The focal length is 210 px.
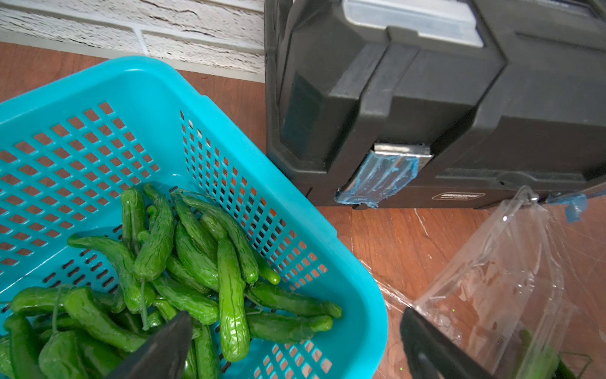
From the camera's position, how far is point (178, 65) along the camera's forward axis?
0.312m

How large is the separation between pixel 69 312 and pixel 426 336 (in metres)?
0.232

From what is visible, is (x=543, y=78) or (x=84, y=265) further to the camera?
(x=84, y=265)

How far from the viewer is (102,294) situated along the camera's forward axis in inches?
7.15

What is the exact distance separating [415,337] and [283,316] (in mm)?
119

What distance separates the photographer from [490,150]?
151 mm

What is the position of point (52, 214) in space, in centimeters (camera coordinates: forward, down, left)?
(19.7, 1.8, 23.0)

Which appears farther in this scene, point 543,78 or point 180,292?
point 180,292

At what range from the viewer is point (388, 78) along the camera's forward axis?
10.4cm

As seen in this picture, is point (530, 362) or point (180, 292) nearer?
point (180, 292)

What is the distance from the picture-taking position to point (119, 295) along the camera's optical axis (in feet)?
0.579

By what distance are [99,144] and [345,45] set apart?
8.11 inches

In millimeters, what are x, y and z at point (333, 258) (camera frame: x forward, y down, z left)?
(138, 39, -22)

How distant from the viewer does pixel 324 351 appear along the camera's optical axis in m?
0.141

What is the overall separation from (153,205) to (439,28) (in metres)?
0.267

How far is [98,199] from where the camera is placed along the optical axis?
0.202 metres

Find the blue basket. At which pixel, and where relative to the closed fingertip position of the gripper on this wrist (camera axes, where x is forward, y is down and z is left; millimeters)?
(98, 82), offset (61, -128, 148)

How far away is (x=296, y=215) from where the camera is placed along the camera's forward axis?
14.2cm
